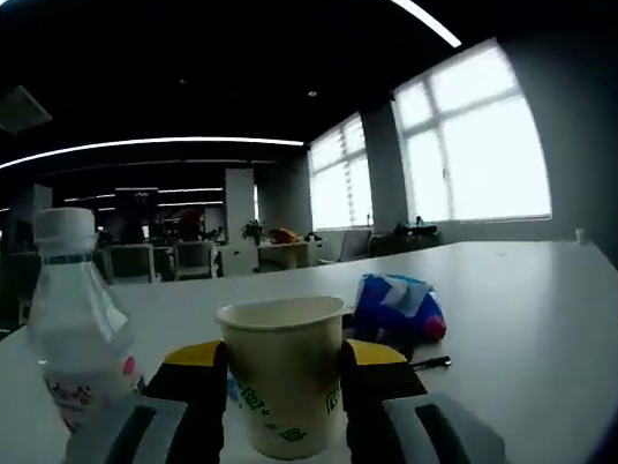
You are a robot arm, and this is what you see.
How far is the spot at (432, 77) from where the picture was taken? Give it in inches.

I'd estimate 86.9 inches.

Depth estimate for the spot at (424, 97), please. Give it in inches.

Somewhere near 95.1 inches.

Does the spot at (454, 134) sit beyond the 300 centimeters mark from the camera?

no

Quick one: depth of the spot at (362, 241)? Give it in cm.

The depth is 274.5 centimeters.

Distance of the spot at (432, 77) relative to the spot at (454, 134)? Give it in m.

Just about 0.790 meters.

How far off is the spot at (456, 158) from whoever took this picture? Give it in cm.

Estimated at 216.6 centimeters.

